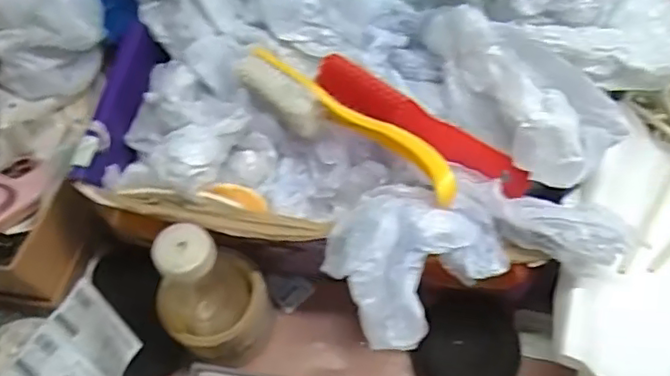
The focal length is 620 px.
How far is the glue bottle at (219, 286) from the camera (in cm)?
50.5
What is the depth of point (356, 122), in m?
0.47
